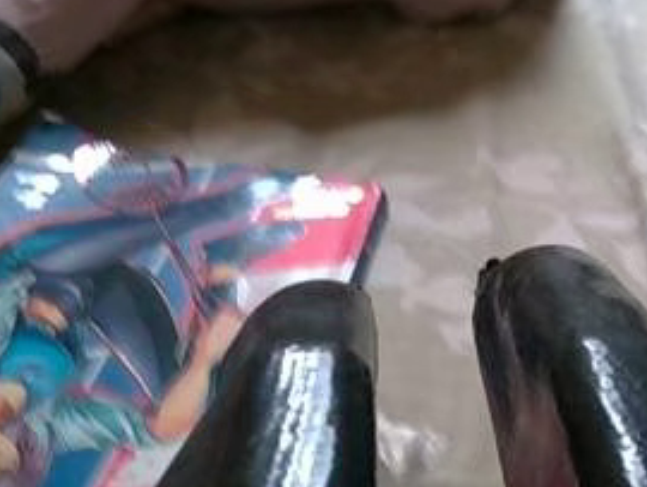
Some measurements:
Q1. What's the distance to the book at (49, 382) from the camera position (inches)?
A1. 12.5

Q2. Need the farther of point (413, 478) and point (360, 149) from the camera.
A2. point (360, 149)

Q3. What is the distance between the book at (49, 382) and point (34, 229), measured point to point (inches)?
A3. 3.2

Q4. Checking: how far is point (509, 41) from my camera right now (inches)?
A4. 19.9

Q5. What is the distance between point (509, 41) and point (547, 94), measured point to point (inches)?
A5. 2.1

